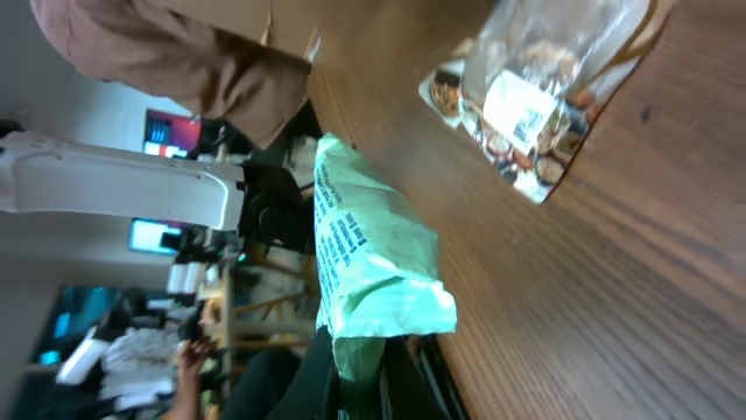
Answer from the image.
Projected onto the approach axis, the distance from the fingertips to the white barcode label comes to 0.20 meters.
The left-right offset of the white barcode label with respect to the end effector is 0.10 meters right.
